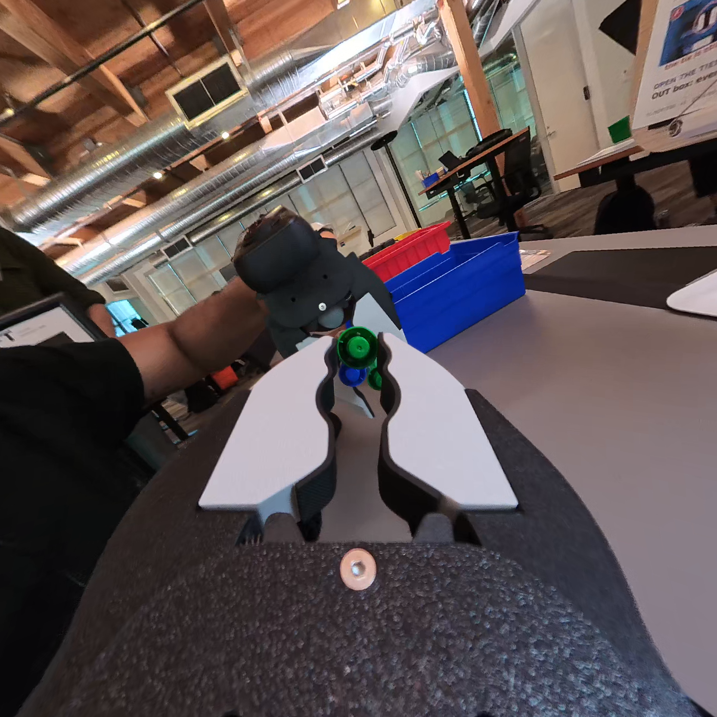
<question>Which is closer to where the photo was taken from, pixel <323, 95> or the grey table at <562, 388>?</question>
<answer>the grey table at <562, 388></answer>
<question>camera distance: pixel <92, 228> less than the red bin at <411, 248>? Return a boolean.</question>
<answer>false</answer>
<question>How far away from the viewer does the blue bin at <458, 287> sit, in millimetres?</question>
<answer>461mm</answer>
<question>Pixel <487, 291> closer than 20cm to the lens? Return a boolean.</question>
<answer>false</answer>
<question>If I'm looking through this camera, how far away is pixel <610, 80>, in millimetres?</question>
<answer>3659mm</answer>
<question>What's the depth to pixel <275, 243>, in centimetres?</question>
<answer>15cm</answer>
